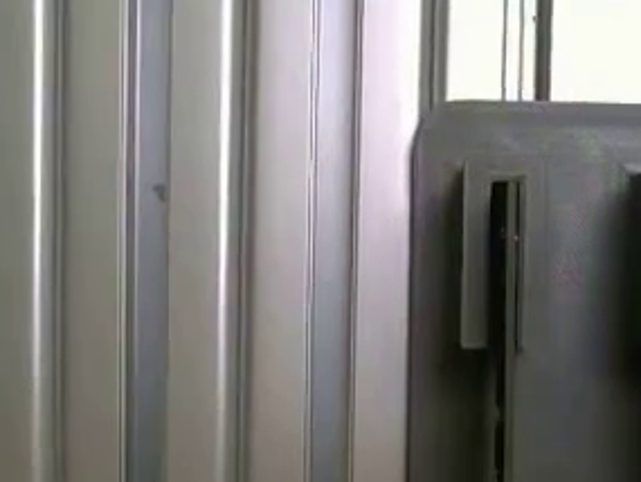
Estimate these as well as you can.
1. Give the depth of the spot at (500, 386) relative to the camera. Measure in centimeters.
17 cm
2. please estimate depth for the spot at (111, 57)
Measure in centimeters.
20 cm
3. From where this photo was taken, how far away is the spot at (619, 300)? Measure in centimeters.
18 cm
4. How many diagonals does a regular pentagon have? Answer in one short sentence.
A regular pentagon has five diagonals.
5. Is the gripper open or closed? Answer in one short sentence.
I can't tell, because no gripper fingers can be clearly made out in the photo.
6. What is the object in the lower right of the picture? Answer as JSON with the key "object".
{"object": "dark grey panel with a narrow slot"}
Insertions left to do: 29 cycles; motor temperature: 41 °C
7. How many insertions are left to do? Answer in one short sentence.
There are 29 cycles left to do.
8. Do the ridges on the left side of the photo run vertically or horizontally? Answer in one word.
Vertically
